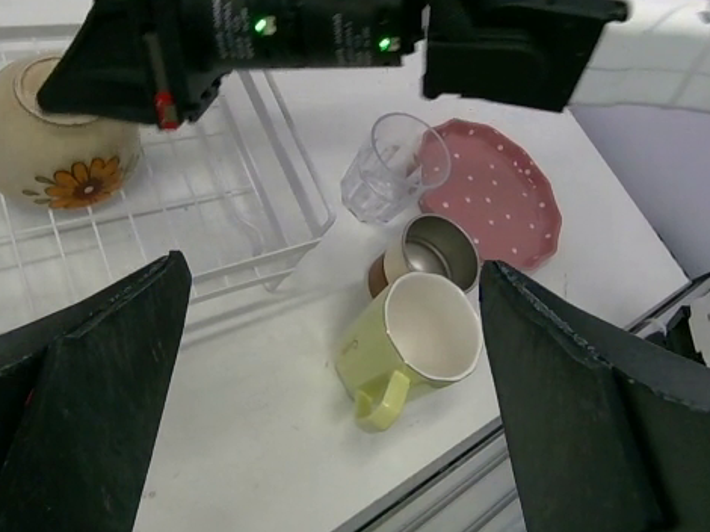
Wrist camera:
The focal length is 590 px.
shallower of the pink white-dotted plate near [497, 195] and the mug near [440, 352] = mug
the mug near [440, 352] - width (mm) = 73
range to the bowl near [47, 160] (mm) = 385
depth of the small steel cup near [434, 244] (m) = 0.55
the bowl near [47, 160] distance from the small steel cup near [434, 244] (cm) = 33
